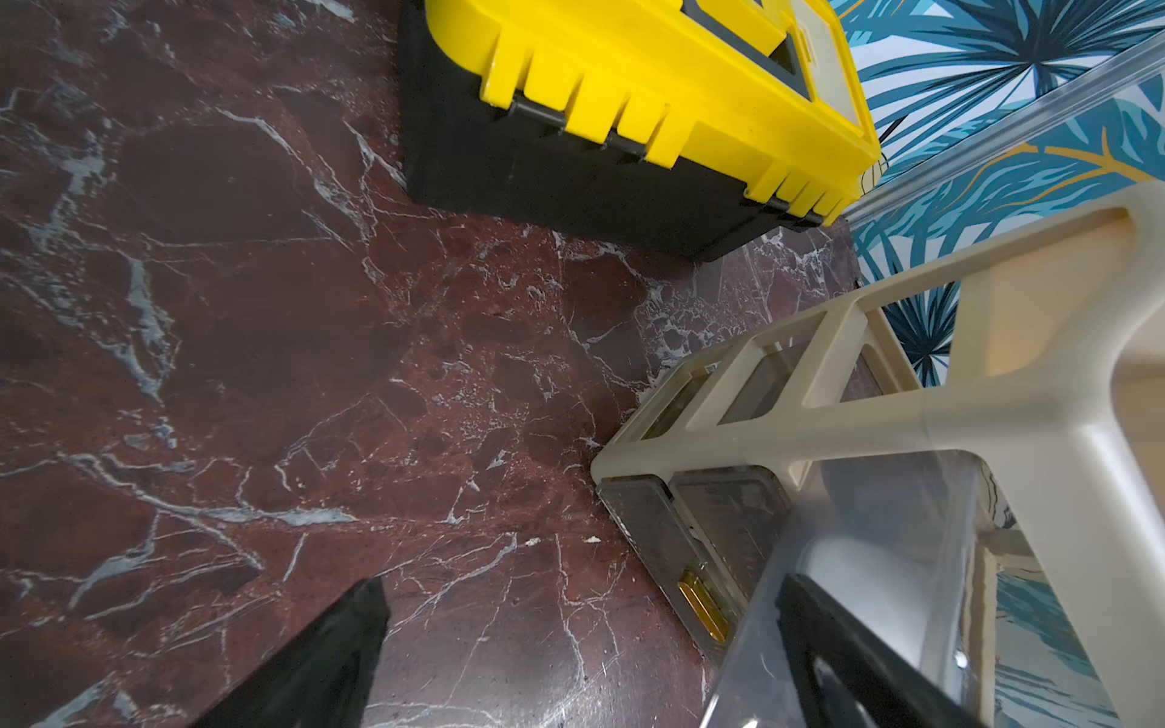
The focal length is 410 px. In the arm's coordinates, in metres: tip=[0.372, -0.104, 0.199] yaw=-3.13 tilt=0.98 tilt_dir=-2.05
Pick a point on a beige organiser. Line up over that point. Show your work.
Beige organiser: at (1050, 400)
Spot straight below the gripper: (402, 552)
Error right in the picture: about 0.117 m
Error up in the picture: about 0.046 m
Picture right, in the arm's axes = (cos(yaw), sin(yaw)) = (cos(-3.13), sin(-3.13)) = (-1.000, -0.012)
Picture up, in the arm's axes = (-sin(yaw), cos(yaw)) = (0.012, -1.000)
Move = error right * picture right + error up * picture up = 0.117 * (-1.000, -0.012) + 0.046 * (0.012, -1.000) = (-0.116, -0.047) m
New position = tip + move = (0.372, -0.104) + (-0.116, -0.047) = (0.256, -0.151) m
Distance to move = sqrt((-0.116)^2 + (-0.047)^2) = 0.125 m
Lined up already (within 0.02 m)? 0.125 >= 0.02, so no
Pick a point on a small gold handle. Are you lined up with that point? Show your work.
Small gold handle: at (693, 587)
Spot straight below the gripper: (402, 552)
Error right in the picture: about 0.171 m
Error up in the picture: about -0.022 m
Picture right, in the arm's axes = (cos(yaw), sin(yaw)) = (cos(-3.13), sin(-3.13)) = (-1.000, -0.012)
Picture up, in the arm's axes = (-sin(yaw), cos(yaw)) = (0.012, -1.000)
Move = error right * picture right + error up * picture up = 0.171 * (-1.000, -0.012) + (-0.022) * (0.012, -1.000) = (-0.171, 0.020) m
New position = tip + move = (0.372, -0.104) + (-0.171, 0.020) = (0.201, -0.084) m
Distance to move = sqrt((-0.171)^2 + 0.020^2) = 0.172 m
Lined up (within 0.02 m)? 0.172 >= 0.02, so no
